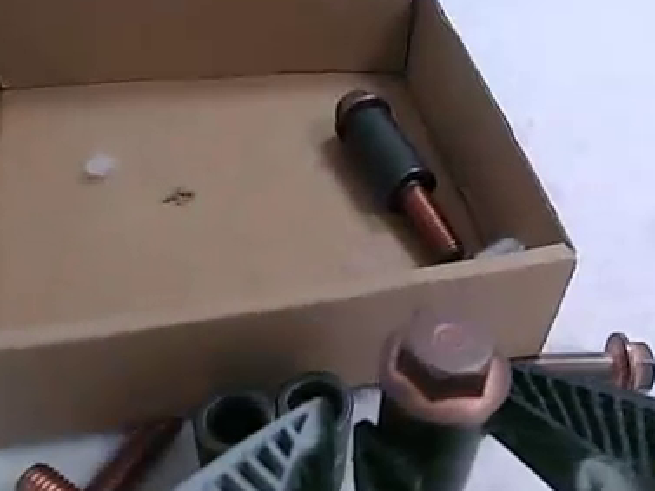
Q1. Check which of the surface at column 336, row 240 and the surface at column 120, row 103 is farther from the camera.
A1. the surface at column 120, row 103

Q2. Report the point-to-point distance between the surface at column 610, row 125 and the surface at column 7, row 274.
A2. 19.9 cm

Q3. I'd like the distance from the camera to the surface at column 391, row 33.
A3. 28.6 cm

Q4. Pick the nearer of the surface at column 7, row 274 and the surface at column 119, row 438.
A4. the surface at column 119, row 438

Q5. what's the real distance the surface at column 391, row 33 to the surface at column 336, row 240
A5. 8.9 cm

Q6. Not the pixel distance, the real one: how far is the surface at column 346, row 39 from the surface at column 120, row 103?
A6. 8.3 cm

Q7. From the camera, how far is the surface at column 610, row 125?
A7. 26.6 cm

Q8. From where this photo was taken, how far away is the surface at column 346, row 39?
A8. 28.7 cm

